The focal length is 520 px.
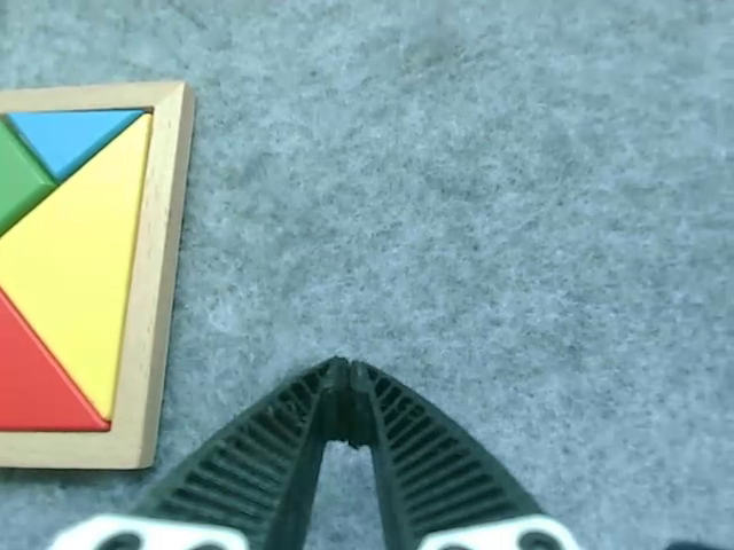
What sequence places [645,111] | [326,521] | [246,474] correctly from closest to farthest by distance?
[246,474] → [326,521] → [645,111]

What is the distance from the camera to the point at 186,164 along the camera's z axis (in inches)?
6.46

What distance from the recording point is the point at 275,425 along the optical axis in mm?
102

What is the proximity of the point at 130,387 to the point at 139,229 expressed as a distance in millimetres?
46

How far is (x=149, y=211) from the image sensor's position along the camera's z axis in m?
0.15

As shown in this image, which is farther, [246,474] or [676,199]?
[676,199]

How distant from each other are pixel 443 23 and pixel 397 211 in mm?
68

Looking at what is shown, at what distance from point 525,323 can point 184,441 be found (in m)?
0.10

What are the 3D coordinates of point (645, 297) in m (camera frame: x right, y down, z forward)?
(0.072, 0.006, 0.142)

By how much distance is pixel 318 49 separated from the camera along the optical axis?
0.17m

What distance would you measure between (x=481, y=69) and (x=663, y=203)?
69 mm

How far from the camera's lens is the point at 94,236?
0.506 ft

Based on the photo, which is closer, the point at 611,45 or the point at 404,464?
the point at 404,464

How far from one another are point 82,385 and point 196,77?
105 mm

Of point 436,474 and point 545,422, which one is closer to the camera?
point 436,474

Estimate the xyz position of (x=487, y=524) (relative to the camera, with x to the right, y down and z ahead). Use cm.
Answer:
(1.6, 3.8, 8.0)

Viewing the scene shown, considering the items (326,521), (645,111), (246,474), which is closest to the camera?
(246,474)

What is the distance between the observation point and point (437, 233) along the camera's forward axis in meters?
0.15

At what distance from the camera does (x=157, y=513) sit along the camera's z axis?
81mm

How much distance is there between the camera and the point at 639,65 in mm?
160

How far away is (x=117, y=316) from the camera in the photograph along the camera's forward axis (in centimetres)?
14.7

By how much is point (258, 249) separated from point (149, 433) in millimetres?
60

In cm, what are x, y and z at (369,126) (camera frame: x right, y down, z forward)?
(-0.3, -4.7, 16.4)
